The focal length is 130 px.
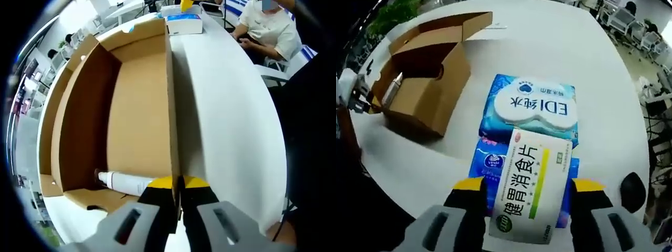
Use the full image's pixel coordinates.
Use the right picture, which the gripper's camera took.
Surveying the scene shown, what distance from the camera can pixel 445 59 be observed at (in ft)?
0.569

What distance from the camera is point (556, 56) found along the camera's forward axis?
27.8 centimetres

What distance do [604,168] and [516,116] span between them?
19.5 cm

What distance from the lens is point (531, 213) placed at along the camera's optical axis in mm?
100

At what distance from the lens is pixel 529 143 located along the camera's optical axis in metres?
0.124

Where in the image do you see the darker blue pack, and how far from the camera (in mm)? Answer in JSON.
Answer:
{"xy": [493, 165], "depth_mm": 146}

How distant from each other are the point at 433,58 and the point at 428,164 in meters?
0.229

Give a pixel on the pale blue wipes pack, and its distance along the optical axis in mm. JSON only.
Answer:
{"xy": [529, 112], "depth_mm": 154}

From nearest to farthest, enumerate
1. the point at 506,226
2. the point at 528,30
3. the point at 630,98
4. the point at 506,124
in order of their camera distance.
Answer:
the point at 506,226
the point at 506,124
the point at 630,98
the point at 528,30

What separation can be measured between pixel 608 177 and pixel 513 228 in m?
0.204

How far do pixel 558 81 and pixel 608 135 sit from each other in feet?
0.519

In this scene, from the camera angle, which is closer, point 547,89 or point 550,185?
point 550,185

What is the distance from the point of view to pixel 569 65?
265 millimetres

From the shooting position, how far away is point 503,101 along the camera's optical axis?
16.3 centimetres

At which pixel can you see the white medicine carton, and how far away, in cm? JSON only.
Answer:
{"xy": [531, 187], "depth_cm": 10.9}

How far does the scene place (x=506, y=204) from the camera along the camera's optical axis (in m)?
0.106

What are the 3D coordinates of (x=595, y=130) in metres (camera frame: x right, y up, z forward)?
(0.178, -0.010, 0.204)

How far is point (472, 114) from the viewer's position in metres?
0.238

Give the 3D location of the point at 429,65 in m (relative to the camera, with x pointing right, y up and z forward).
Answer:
(-0.194, 0.147, 0.260)

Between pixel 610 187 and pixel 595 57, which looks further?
pixel 595 57
